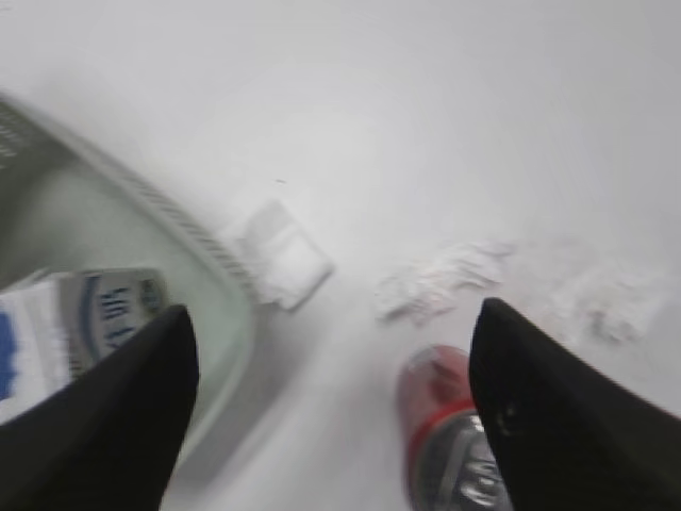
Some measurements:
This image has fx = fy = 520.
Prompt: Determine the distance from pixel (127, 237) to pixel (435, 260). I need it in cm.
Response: 19.9 centimeters

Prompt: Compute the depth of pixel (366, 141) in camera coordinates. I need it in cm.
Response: 33.7 centimeters

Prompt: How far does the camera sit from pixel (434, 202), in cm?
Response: 33.1 centimeters

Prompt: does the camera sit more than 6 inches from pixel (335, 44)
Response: yes

